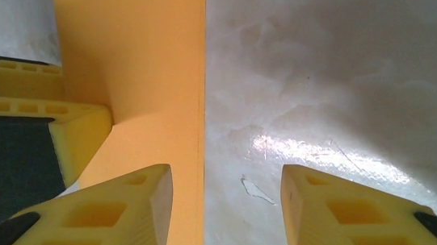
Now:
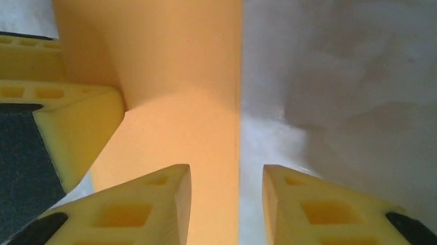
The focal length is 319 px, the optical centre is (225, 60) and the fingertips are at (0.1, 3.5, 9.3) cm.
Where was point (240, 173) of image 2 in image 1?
[204, 173]
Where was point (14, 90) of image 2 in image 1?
[31, 107]
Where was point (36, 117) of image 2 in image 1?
[50, 127]
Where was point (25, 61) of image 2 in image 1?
[27, 83]
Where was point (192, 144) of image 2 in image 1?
[163, 150]
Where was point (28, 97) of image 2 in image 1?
[42, 112]
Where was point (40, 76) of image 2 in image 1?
[40, 95]
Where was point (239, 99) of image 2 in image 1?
[203, 111]
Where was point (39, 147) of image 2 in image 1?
[50, 151]
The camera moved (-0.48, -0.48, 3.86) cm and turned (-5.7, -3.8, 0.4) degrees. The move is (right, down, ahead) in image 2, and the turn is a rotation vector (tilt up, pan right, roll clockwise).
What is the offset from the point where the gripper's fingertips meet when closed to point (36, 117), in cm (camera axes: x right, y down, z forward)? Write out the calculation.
Same point in image 1: (50, 127)
Lens distortion: small
Corrected for the turn = (50, 127) rotated by (5.7, 3.8, -0.4) degrees = (79, 94)
Parallax in x = 79 - 36 = 43 px
Pixels from centre = 79 - 225 = -146 px
Depth = (focal length * move right - pixels from centre * move ahead) / parallax = (319 * (-0.48) - (-146) * 3.86) / 43 = (-153.12 - (-563.56)) / 43 = 410.44 / 43 = 9.5 cm
Right of the camera = (x - centre x) * depth / focal length = (36 - 225) * 9.5 / 319 = -5.6 cm
Down from the camera = (y - centre y) * depth / focal length = (117 - 60) * 9.5 / 319 = 1.7 cm
Offset = (right, down, depth) - fingertips = (-5.6, 1.7, 9.5) - (0.1, 3.5, 9.3) = (-5.7, -1.8, 0.2) cm
Would closing now pinch that exact spot? no
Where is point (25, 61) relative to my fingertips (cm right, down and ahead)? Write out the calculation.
Same point in image 1: (27, 83)
Lens distortion: small
Corrected for the turn = (27, 83) rotated by (5.7, 3.8, -0.4) degrees = (56, 52)
Parallax in x = 56 - 25 = 31 px
Pixels from centre = 56 - 225 = -169 px
Depth = (focal length * move right - pixels from centre * move ahead) / parallax = (319 * (-0.48) - (-169) * 3.86) / 31 = (-153.12 - (-652.34)) / 31 = 499.22 / 31 = 16.1 cm
Right of the camera = (x - centre x) * depth / focal length = (25 - 225) * 16.1 / 319 = -10.1 cm
Down from the camera = (y - centre y) * depth / focal length = (61 - 60) * 16.1 / 319 = 0.1 cm
Offset = (right, down, depth) - fingertips = (-10.1, 0.1, 16.1) - (0.1, 3.5, 9.3) = (-10.2, -3.4, 6.8) cm
Would closing now pinch that exact spot? no
